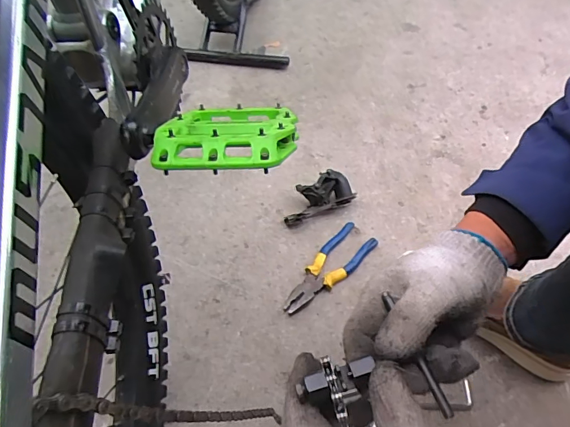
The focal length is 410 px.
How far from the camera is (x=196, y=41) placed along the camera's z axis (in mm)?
1109

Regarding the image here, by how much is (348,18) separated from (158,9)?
790 mm

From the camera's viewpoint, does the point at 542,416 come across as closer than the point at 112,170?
No

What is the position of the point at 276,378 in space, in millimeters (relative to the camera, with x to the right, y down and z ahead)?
(-12, 234, 581)

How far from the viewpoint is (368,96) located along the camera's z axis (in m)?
0.908

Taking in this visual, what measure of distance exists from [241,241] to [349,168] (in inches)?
10.31

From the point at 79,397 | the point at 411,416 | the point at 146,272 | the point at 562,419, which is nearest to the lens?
the point at 79,397

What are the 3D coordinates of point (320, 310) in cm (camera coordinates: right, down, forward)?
(5.5, 15.1, 63.9)

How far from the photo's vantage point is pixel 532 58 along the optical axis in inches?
39.20

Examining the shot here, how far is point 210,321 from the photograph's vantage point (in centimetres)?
62.6

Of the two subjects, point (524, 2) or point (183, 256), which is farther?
point (524, 2)

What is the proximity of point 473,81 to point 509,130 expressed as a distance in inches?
6.07

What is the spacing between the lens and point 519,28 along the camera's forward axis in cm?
103.6

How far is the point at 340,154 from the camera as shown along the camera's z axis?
831 mm

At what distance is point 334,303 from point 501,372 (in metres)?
0.252

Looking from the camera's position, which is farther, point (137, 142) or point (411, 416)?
point (137, 142)

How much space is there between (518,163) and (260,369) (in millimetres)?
424

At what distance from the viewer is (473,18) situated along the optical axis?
3.487 feet

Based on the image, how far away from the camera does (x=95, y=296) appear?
0.892ft

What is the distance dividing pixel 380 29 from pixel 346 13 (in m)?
0.121

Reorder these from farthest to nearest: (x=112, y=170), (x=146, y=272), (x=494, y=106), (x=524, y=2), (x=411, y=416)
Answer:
(x=524, y=2)
(x=494, y=106)
(x=146, y=272)
(x=112, y=170)
(x=411, y=416)

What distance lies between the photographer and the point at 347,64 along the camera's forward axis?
977mm

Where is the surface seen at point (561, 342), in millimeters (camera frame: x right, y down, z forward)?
(297, 139, 441)
